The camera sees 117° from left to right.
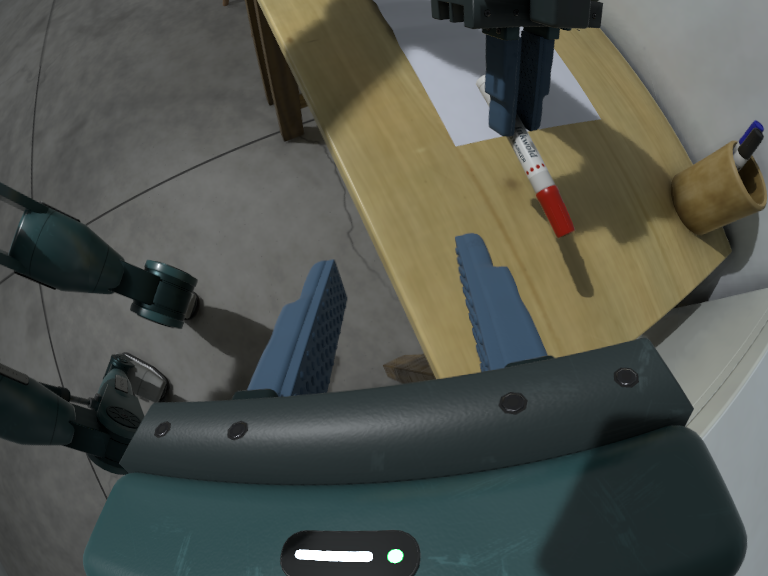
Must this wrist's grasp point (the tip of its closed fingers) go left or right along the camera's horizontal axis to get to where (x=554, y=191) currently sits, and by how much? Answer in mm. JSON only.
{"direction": "right", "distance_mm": 114}

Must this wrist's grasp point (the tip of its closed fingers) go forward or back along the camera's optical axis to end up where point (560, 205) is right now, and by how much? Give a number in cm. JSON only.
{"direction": "forward", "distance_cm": 8.7}

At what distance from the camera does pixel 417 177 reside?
32.1 centimetres

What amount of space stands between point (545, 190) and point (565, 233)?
0.033 m

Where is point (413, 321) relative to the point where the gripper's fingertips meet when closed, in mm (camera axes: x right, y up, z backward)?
(18, -35, -148)

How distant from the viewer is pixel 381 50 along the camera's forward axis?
346mm

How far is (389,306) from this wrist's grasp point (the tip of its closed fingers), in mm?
910

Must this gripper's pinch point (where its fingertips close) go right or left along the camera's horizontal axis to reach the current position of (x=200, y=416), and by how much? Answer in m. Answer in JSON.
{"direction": "left", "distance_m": 0.045}

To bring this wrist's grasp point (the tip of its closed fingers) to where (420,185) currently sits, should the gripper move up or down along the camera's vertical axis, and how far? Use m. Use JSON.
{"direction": "up", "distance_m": 0.082}

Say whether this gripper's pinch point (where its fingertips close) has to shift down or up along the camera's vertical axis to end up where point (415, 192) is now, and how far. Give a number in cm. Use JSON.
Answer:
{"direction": "up", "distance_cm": 7.5}

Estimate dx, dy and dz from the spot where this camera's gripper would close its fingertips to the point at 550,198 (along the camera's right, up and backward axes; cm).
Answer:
(11.1, 5.5, -8.9)

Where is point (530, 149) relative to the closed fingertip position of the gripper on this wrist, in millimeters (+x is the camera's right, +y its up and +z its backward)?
(100, 92, -92)

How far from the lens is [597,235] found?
336 mm

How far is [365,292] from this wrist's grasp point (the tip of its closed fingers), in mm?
909

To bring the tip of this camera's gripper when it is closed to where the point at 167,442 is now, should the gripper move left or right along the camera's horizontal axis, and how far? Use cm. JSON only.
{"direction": "left", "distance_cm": 5.1}

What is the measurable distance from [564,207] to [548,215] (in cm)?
1.3

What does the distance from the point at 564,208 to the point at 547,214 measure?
0.044 ft

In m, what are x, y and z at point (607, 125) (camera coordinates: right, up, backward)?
(0.270, 0.196, -0.368)

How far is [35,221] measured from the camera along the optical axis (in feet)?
1.174

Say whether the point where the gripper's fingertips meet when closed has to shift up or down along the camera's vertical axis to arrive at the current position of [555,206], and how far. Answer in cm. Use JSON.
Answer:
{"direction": "up", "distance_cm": 4.9}
